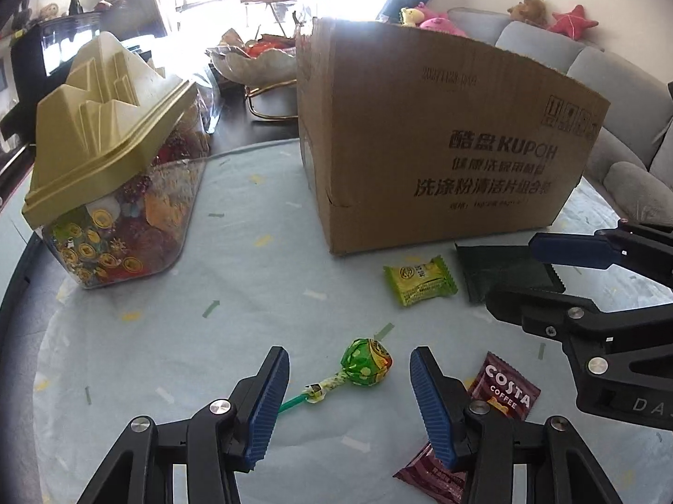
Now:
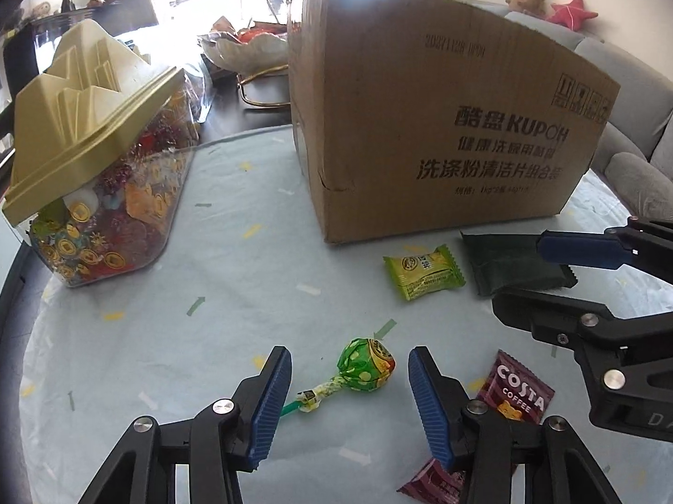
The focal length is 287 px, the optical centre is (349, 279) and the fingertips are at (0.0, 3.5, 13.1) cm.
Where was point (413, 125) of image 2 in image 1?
[411, 149]
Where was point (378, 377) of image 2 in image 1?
[377, 373]
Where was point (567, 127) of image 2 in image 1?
[556, 145]
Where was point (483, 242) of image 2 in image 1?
[476, 254]
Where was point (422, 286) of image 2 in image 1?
[418, 293]
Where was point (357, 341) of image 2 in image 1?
[358, 341]
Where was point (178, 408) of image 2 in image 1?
[194, 402]
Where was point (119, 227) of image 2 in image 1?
[137, 234]
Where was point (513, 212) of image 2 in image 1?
[505, 225]
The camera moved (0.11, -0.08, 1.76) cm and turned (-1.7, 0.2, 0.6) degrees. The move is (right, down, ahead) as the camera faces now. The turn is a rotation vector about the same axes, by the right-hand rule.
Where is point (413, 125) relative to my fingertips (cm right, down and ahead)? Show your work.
In image 1: (411, 149)
Lens distortion: too large to triangulate
Estimated depth ≈ 12.1 cm
Right of the camera ≈ 3.1 cm
Down from the camera ≈ -7.4 cm
From the fingertips = (right, down, depth) - fingertips = (3.1, -7.4, 12.1) - (0.0, 3.5, 13.1) = (3.1, -10.9, -1.0) cm
Between the fingers? no
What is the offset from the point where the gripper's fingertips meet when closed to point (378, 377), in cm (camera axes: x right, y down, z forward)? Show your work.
In image 1: (377, 373)
Lens distortion: small
Corrected for the turn = (377, 373) rotated by (1.7, -0.2, -0.6) degrees = (377, 363)
Shift in y = 363 - 377 = -14 px
Pixels from centre = 363 - 279 = 84 px
Depth = (focal length * move down - pixels from centre * move ahead) / shift = (287 * (-0.08) - 84 * 1.76) / (-14) = (-22.96 - 147.84) / (-14) = -170.8 / (-14) = 12.2 cm
Right of the camera ≈ 1.3 cm
Down from the camera ≈ 4.4 cm
From the fingertips = (right, down, depth) - fingertips = (1.3, 4.4, 12.2) - (0.0, 3.5, 13.1) = (1.3, 0.9, -0.9) cm
Between the fingers? yes
